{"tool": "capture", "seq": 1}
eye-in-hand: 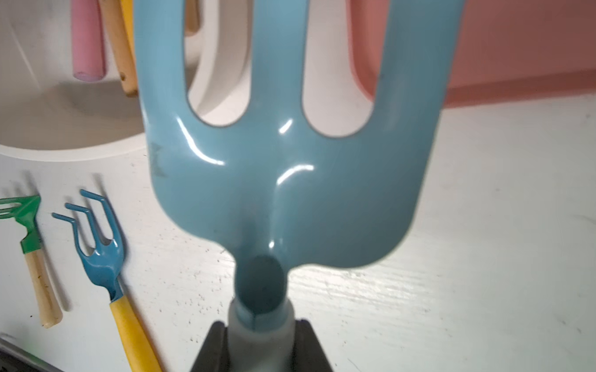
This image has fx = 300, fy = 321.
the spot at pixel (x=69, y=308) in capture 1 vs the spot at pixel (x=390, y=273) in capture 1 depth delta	13.1 cm.
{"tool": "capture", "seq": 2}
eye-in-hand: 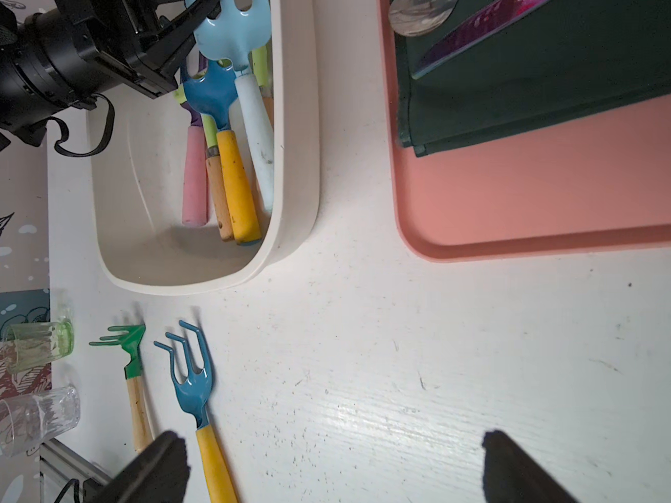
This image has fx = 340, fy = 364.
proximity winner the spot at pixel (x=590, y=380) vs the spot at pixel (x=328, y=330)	The spot at pixel (x=590, y=380).
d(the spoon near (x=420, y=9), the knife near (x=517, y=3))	6.0 cm.
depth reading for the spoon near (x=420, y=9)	24.0 cm.
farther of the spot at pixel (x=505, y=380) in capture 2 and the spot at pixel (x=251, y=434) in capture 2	The spot at pixel (x=251, y=434) in capture 2.
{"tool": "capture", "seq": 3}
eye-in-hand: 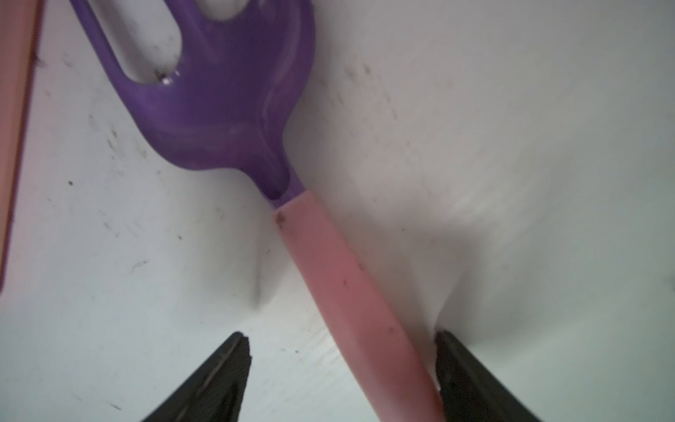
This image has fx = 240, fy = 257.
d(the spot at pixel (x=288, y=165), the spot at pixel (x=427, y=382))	9.3 cm.
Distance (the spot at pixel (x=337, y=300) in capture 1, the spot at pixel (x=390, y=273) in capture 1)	4.4 cm.
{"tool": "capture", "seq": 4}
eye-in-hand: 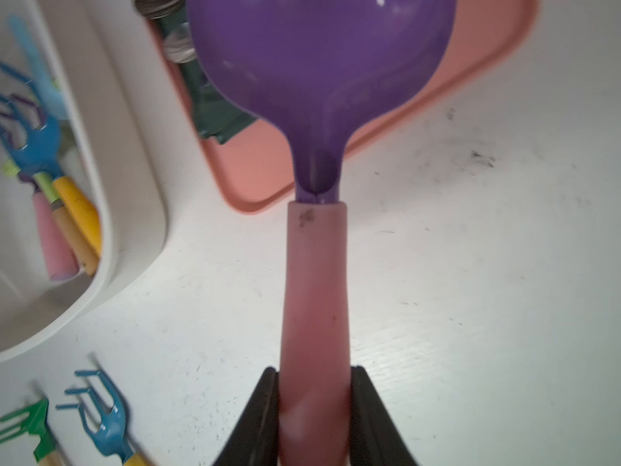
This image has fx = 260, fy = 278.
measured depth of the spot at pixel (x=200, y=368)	28.0 cm.
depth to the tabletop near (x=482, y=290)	19.6 cm.
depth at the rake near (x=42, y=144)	27.5 cm.
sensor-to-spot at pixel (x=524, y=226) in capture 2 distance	22.3 cm.
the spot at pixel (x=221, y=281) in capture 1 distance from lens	26.6 cm.
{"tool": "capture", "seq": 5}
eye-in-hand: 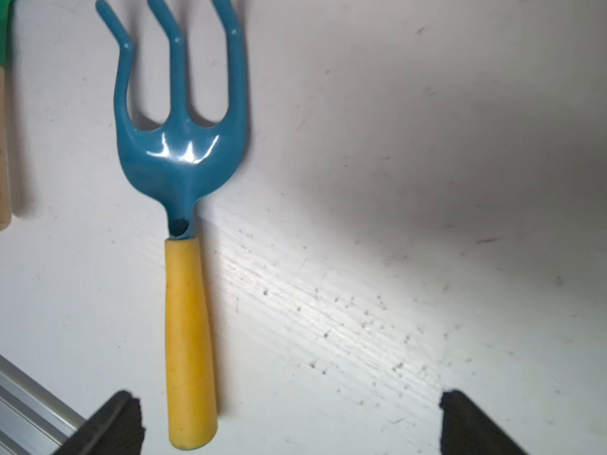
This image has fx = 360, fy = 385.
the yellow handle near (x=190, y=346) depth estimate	18.3 cm.
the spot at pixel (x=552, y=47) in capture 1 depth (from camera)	16.8 cm.
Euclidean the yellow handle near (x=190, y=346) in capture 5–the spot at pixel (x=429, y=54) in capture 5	17.2 cm.
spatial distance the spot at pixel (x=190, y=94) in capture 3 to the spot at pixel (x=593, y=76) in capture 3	11.9 cm.
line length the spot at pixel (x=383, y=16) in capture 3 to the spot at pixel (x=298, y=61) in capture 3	2.7 cm.
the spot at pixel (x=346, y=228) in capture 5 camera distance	17.6 cm.
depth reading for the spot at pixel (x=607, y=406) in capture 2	20.4 cm.
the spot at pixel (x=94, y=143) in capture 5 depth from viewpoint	19.6 cm.
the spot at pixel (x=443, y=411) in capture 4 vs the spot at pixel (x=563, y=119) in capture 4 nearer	The spot at pixel (x=563, y=119) in capture 4.
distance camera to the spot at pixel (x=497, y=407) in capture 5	17.7 cm.
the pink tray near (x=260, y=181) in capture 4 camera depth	24.3 cm.
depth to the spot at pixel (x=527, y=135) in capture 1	18.1 cm.
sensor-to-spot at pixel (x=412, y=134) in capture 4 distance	20.4 cm.
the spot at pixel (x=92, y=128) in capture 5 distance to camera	19.4 cm.
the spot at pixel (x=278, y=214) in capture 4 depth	24.2 cm.
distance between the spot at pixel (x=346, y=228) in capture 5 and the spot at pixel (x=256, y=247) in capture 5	4.8 cm.
